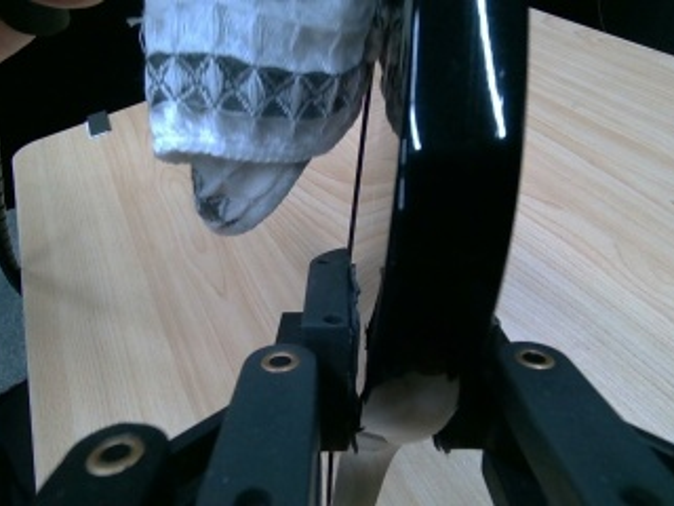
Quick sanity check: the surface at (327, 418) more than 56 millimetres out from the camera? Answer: Yes
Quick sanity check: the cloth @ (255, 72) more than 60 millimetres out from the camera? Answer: Yes
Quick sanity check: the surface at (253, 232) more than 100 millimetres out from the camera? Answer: Yes
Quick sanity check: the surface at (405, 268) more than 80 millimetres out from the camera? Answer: No
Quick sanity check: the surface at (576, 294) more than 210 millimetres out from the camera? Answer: Yes
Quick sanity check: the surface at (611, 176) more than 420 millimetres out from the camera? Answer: No
